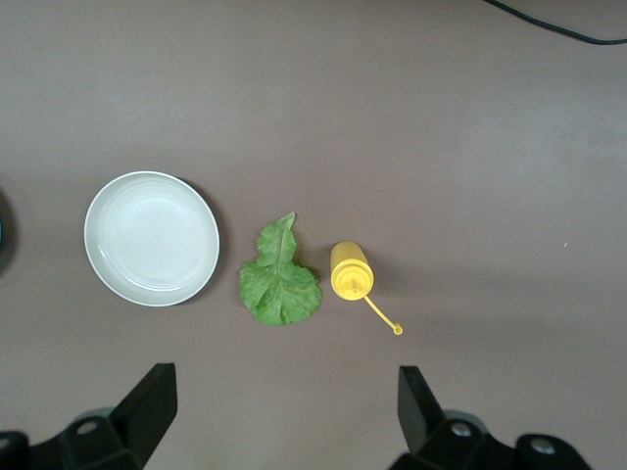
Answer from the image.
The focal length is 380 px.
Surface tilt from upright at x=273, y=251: 76 degrees
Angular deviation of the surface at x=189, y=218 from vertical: 84 degrees
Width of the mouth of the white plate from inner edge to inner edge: 18.6 cm
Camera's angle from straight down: 9 degrees
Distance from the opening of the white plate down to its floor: 1.9 cm
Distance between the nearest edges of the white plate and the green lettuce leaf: 3.5 cm
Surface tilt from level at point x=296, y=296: 9 degrees
